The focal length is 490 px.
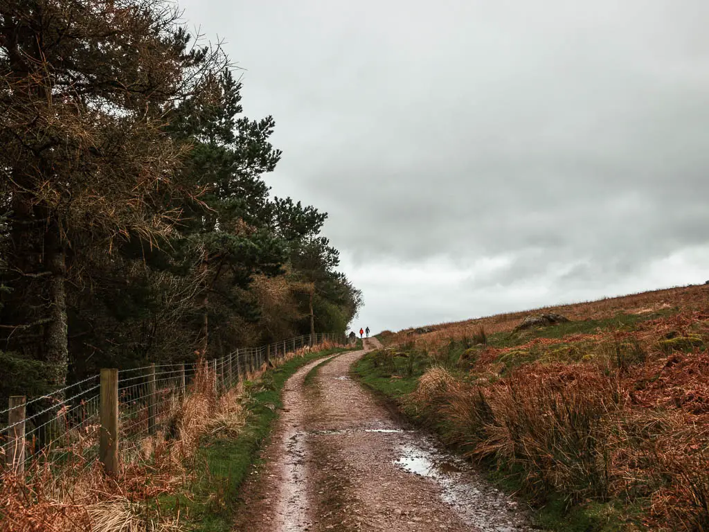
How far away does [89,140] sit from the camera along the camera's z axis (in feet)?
25.8

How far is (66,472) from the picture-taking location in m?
4.91

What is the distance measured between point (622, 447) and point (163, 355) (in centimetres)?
1446

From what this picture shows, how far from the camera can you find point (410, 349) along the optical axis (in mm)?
24375

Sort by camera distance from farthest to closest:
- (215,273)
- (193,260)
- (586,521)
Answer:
(215,273) → (193,260) → (586,521)

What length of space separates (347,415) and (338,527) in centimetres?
648

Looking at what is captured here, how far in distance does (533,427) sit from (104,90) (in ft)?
33.8

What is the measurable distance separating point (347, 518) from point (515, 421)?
2.89 m

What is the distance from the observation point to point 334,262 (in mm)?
44312

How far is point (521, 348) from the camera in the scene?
14.2m

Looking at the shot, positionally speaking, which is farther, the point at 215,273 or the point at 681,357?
the point at 215,273

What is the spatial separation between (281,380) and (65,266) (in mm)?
10636

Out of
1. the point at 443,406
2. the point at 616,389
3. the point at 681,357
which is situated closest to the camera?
the point at 616,389

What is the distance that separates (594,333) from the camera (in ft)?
50.5

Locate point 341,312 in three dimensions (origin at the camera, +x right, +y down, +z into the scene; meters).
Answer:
(-1.32, 4.82, 50.00)

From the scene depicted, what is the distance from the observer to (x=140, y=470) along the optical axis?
6059mm

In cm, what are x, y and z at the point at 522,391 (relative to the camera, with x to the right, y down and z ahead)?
(259, 193, 748)

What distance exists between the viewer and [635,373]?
8281mm

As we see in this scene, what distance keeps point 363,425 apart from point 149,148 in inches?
276

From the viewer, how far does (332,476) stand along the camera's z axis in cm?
702

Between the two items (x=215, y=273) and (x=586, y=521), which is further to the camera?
(x=215, y=273)

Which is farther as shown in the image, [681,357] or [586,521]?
[681,357]

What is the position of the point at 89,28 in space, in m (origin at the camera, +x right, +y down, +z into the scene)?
(-4.83, -4.32, 8.84)
